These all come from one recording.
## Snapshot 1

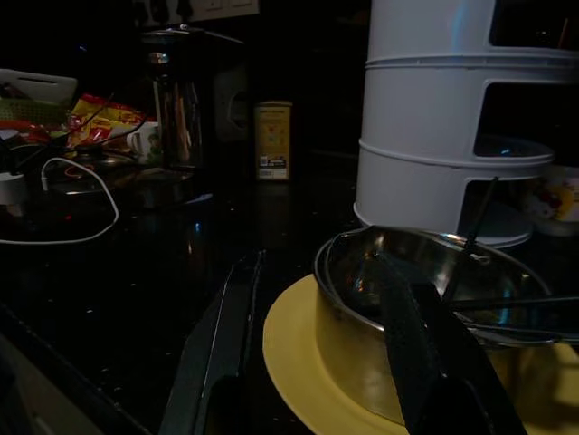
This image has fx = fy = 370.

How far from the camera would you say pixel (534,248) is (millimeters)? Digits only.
416
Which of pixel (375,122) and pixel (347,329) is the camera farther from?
pixel (375,122)
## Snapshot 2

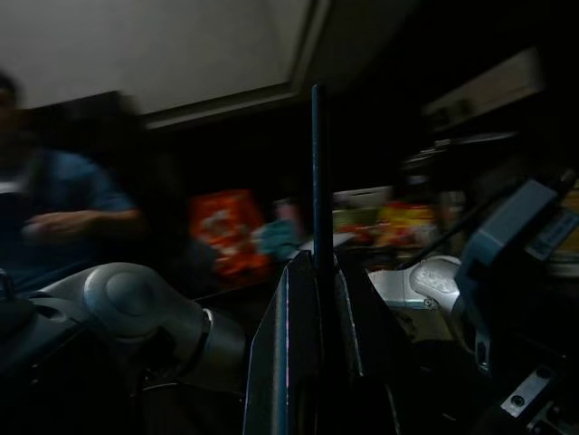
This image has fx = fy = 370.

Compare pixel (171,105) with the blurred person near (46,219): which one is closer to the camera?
blurred person near (46,219)
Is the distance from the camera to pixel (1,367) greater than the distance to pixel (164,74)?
no
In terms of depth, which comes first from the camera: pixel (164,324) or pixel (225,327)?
pixel (164,324)
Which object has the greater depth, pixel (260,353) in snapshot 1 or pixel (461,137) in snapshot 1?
pixel (461,137) in snapshot 1
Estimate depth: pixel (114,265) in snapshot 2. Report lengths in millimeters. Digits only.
285
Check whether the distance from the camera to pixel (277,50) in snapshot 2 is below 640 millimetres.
no
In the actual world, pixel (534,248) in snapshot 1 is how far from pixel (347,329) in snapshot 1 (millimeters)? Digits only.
333
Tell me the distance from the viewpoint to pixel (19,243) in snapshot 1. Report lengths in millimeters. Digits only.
399
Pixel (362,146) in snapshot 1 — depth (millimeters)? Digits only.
467
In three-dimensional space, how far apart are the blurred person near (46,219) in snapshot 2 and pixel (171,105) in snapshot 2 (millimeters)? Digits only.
411
